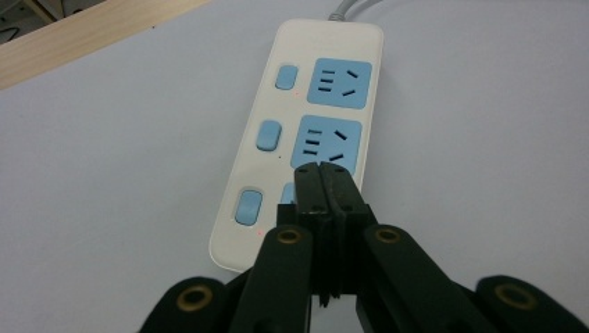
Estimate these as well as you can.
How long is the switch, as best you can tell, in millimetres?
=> 18 mm.
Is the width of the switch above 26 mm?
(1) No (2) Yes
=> (1)
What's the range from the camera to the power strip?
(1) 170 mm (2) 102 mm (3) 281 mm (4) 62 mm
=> (1)
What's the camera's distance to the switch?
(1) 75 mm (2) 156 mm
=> (2)
